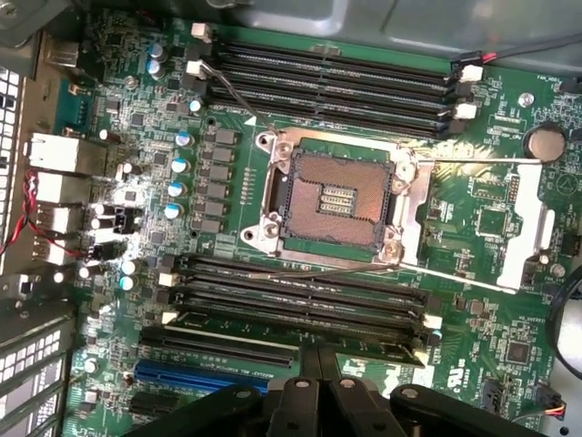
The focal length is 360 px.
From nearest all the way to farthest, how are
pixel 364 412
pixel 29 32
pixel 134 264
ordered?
pixel 364 412 → pixel 29 32 → pixel 134 264

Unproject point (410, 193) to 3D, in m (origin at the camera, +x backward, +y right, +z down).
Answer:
(-0.200, 0.067, -0.016)

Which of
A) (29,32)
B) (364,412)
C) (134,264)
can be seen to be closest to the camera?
(364,412)

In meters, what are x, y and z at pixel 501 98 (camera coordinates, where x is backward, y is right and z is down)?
(-0.206, 0.123, -0.072)

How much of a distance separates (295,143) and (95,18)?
0.455 feet

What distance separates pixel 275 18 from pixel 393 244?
0.144 meters

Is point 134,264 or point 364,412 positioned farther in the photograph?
point 134,264

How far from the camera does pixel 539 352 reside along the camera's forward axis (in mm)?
210

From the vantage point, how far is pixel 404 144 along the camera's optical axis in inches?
8.07

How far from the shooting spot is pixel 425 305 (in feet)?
0.637

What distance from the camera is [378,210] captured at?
20.7 centimetres

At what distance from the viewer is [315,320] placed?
209 mm

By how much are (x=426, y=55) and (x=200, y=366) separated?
225 millimetres

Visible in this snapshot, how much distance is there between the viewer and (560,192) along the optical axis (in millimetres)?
207

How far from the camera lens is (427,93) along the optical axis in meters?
0.203

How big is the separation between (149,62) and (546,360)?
0.291m

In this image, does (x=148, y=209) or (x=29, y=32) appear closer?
(x=29, y=32)

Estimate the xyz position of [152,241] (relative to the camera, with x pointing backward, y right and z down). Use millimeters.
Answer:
(-212, -82, 11)

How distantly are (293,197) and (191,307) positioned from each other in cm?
8.8

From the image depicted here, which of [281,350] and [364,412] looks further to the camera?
[281,350]

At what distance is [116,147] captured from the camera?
0.691 feet

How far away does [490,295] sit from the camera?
210 mm

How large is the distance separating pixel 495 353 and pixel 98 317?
0.238 m
